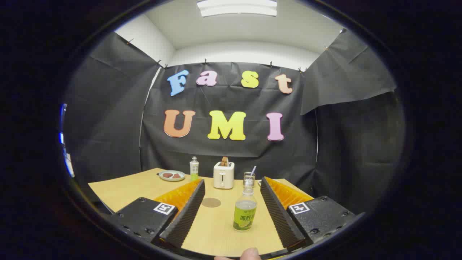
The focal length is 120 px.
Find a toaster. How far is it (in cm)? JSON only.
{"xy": [223, 174], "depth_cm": 62.3}
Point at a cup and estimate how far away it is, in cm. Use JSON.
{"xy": [249, 179], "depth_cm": 67.9}
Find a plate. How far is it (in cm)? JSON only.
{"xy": [171, 175], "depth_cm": 68.1}
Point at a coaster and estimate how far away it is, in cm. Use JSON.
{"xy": [211, 202], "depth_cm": 43.2}
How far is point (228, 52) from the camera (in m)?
1.208
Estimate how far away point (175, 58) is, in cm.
123.2
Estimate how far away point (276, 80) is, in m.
1.050
